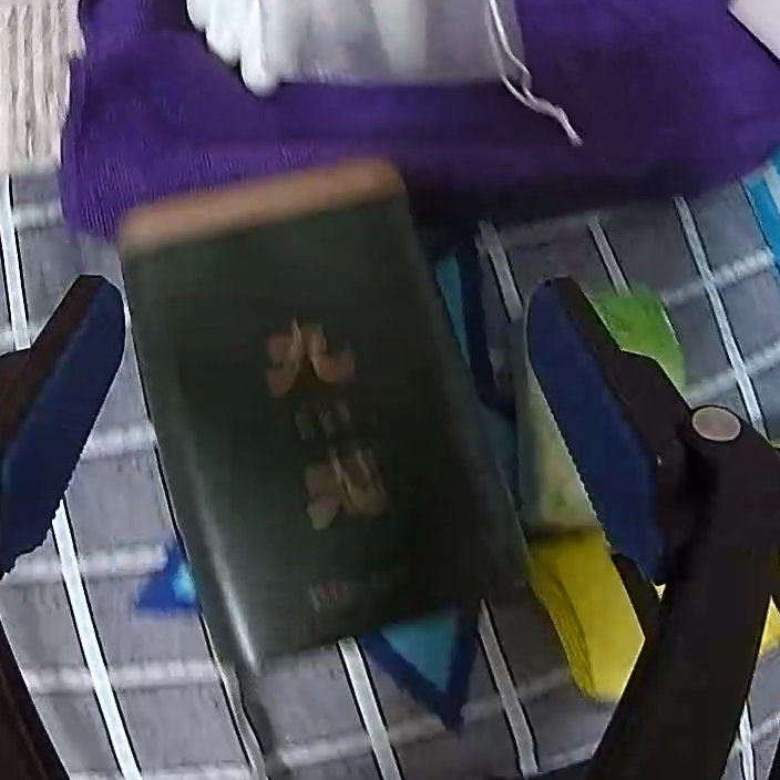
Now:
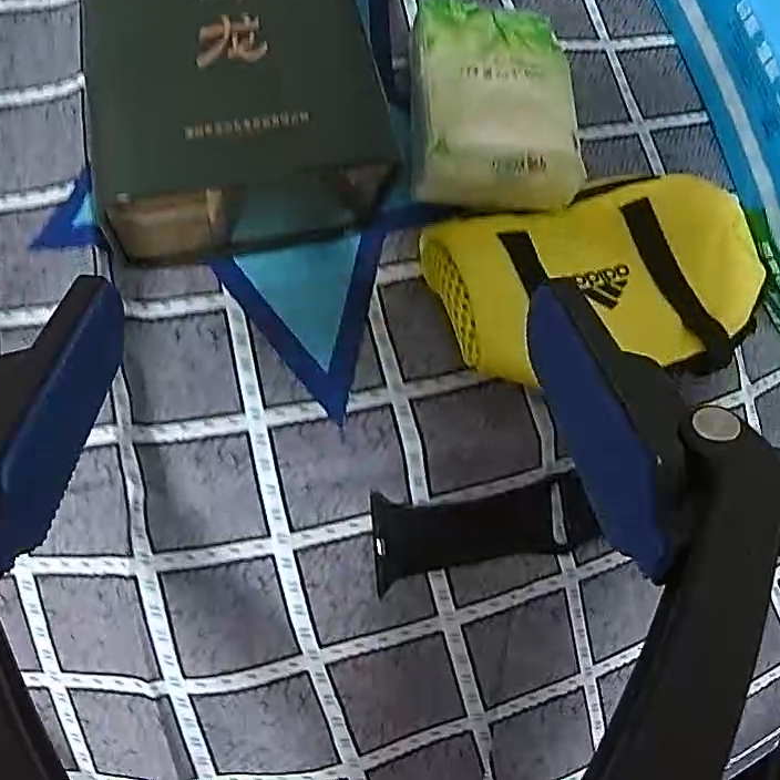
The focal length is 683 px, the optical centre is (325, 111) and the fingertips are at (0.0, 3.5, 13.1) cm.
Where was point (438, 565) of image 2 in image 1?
out of view
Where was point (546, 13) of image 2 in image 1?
[651, 274]
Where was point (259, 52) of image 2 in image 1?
[379, 497]
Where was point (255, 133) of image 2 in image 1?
[385, 589]
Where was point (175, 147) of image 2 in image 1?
[301, 618]
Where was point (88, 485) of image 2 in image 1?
out of view
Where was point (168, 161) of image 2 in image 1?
[294, 628]
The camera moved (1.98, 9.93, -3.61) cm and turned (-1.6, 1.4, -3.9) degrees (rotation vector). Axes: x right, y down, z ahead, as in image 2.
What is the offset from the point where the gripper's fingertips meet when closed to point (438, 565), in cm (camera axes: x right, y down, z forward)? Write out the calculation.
Same point in image 1: out of view, so can't triangulate
Estimated depth: about 16.9 cm
Right of the camera: about 3.4 cm
Down from the camera: about 13.5 cm
Offset = (right, down, depth) - fingertips = (3.4, 13.5, 16.9) - (0.0, 3.5, 13.1) = (3.4, 10.0, 3.8) cm
Between the fingers? no
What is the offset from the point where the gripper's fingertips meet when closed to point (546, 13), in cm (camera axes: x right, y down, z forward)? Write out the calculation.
Same point in image 1: (651, 274)
Lens distortion: large, but it has little effect on this depth
Corrected for the turn = (651, 274) rotated by (1.6, -1.4, 3.9) degrees = (618, 273)
Shift in y = 273 - 13 = 260 px
Pixels from centre = 273 - 111 = 162 px
Depth = (focal length * move down - pixels from centre * move ahead) / shift = (683 * 9.93 - 162 * (-3.61)) / 260 = (6782.19 - (-584.82)) / 260 = 7367.01 / 260 = 28.3 cm
Right of the camera: about 9.6 cm
Down from the camera: about -4.3 cm
Offset = (right, down, depth) - fingertips = (9.6, -4.3, 28.3) - (0.0, 3.5, 13.1) = (9.6, -7.8, 15.2) cm
Between the fingers? no
